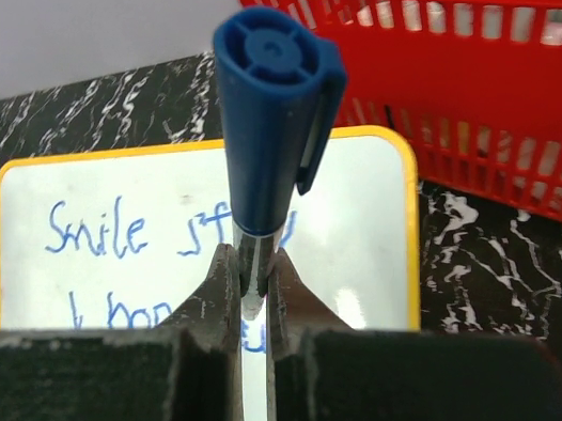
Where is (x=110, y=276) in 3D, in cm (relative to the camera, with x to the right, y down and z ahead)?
(-12.7, 4.9, 30.7)

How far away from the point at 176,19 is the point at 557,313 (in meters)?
0.62

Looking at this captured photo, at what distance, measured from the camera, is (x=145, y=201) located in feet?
0.97

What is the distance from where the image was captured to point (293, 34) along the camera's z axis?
5.0cm

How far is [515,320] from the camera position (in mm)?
332

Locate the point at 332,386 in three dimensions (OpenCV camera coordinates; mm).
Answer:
(5, 15, 37)

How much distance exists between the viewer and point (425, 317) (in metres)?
0.35

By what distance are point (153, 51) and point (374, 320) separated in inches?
24.95

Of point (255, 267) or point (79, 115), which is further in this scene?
point (79, 115)

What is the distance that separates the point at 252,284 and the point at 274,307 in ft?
0.06

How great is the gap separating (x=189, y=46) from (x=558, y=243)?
58.9cm

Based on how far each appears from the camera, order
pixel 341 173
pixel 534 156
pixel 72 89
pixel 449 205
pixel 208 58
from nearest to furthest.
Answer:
pixel 341 173, pixel 534 156, pixel 449 205, pixel 208 58, pixel 72 89

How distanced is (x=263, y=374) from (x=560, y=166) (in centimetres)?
24.9

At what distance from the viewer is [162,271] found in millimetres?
290

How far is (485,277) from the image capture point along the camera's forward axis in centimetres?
35.7

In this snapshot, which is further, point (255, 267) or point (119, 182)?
point (119, 182)

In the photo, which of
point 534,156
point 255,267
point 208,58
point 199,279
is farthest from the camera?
point 208,58

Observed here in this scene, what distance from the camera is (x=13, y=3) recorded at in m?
0.65

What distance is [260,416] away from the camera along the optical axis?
0.26 m

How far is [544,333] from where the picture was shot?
322mm

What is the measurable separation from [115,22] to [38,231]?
464mm

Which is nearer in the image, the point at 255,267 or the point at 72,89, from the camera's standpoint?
the point at 255,267

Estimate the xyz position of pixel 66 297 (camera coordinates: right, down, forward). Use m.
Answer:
(-0.169, 0.069, 0.322)
